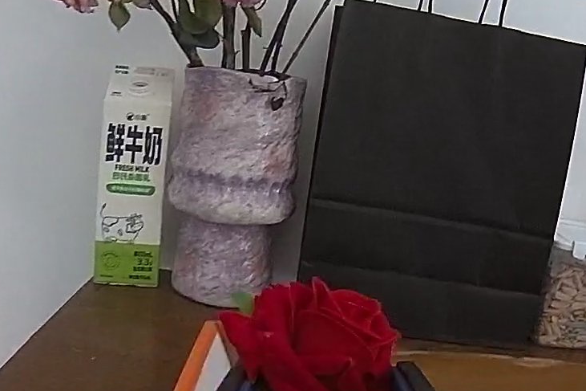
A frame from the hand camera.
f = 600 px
[request] which one is shorter in length in real life, the black paper bag at (446, 172) or the milk carton at (131, 180)?
[A] the black paper bag
[B] the milk carton
[reply] B
[request] If the robot picked up the open cardboard box at (534, 388), which way would it have to carry it in the image to reach the black paper bag at (446, 172), down or up?
[A] down
[B] up
[reply] B
[request] left or right: which way does the black paper bag at (446, 172) go to reach the open cardboard box at (534, 388)?
[A] left
[B] right
[reply] B
[request] To get to the milk carton at (131, 180), does the open cardboard box at (534, 388) need to travel up or down in the frame?
[A] up
[B] down
[reply] A
